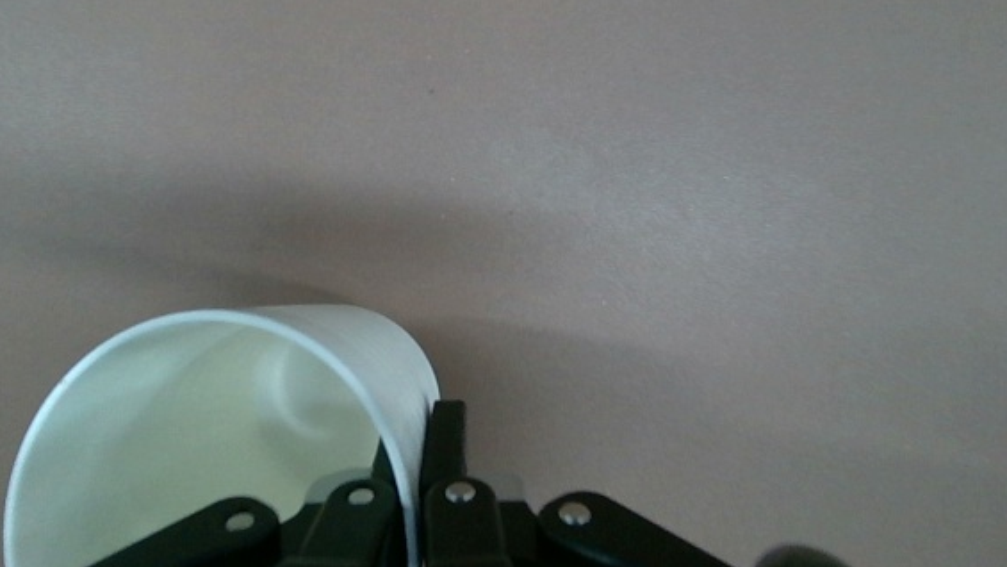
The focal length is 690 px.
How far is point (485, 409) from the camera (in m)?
0.231
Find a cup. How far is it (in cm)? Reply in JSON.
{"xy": [200, 409], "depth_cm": 17.5}
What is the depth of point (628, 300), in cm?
23.2
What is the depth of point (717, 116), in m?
0.234
